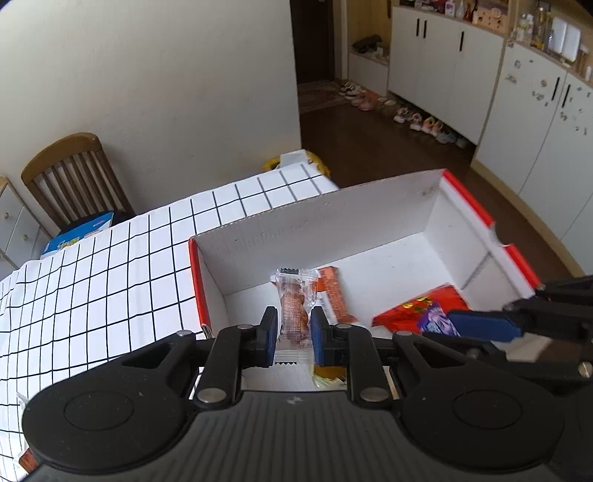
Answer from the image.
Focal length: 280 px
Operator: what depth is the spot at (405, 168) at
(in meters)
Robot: 1.607 m
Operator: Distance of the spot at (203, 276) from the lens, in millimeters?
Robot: 225 mm
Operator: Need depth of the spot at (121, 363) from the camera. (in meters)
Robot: 0.063 m
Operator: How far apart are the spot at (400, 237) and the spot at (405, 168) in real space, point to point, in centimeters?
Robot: 147.2 cm
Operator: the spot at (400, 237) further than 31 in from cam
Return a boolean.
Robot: False
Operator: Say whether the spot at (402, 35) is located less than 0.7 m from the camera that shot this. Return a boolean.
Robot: False
